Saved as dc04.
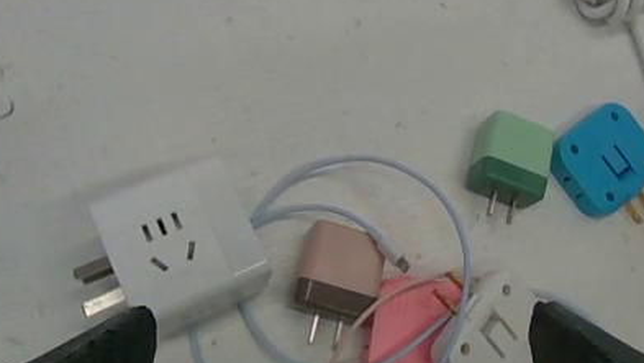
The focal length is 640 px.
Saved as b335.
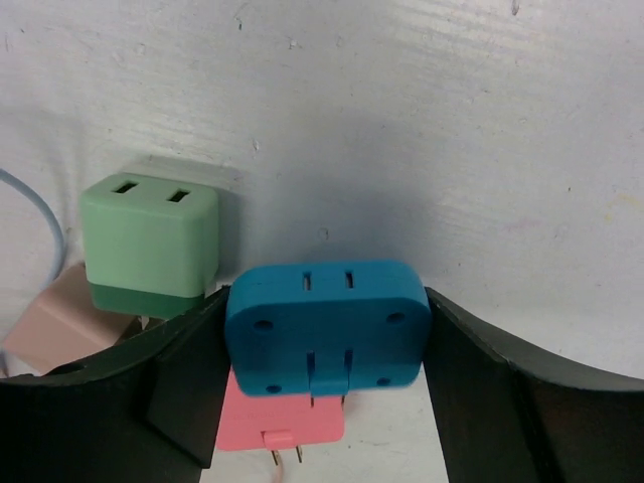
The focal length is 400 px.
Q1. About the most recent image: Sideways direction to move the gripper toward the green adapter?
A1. left

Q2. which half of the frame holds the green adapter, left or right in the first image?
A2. right

